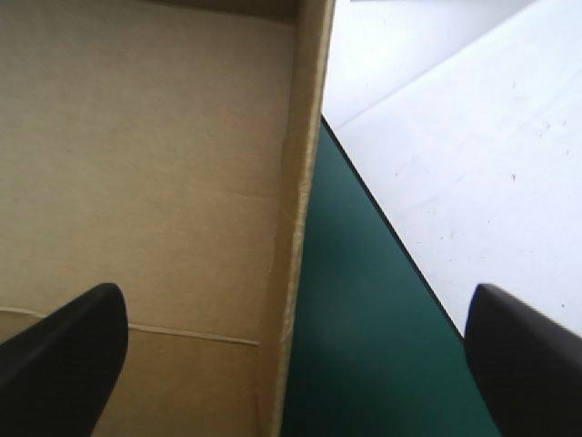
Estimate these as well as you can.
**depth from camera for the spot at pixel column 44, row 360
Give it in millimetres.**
about 85 millimetres

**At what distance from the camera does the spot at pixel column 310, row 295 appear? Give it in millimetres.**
about 260 millimetres

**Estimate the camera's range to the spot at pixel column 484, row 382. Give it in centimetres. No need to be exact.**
about 11 centimetres

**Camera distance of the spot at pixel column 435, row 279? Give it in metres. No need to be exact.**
about 0.34 metres

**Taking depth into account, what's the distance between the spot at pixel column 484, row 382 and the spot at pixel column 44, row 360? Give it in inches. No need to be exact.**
about 4 inches

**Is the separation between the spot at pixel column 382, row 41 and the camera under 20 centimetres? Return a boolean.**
false

